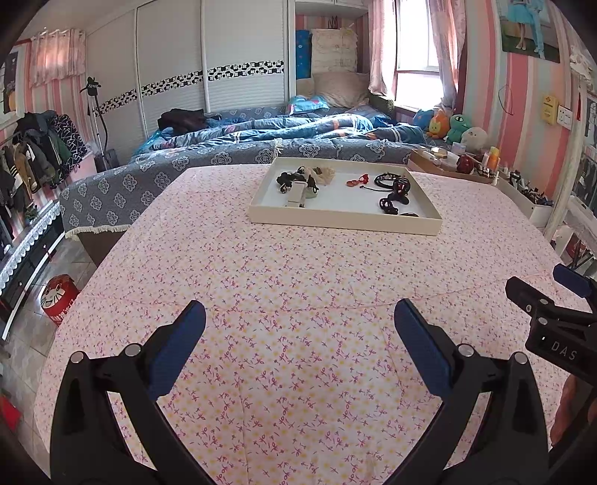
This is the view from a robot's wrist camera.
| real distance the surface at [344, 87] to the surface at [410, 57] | 85.0 cm |
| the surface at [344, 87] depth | 215.2 cm |
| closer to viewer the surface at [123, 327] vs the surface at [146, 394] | The surface at [146, 394] |
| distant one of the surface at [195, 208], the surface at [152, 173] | The surface at [152, 173] |
